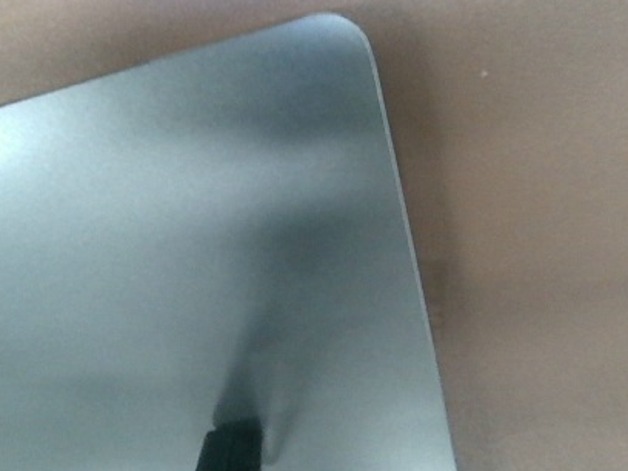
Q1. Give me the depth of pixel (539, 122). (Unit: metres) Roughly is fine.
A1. 0.13 m

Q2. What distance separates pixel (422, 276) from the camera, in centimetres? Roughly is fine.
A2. 15 cm

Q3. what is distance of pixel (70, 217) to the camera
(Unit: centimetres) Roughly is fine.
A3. 14 cm

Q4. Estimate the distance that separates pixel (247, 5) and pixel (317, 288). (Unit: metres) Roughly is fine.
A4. 0.06 m

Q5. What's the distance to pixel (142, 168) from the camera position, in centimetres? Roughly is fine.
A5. 13 cm

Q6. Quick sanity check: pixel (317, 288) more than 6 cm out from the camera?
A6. yes

